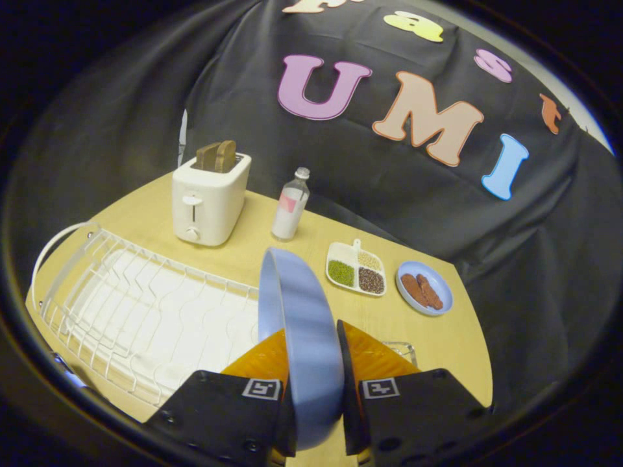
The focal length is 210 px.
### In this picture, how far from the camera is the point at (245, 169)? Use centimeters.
48.4cm.

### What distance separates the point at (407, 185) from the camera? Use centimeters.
72.3cm.

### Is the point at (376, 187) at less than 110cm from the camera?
Yes.

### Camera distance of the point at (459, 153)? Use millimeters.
589mm.

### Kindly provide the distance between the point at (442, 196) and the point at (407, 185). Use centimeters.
14.9cm.

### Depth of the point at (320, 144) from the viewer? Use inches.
28.6in.

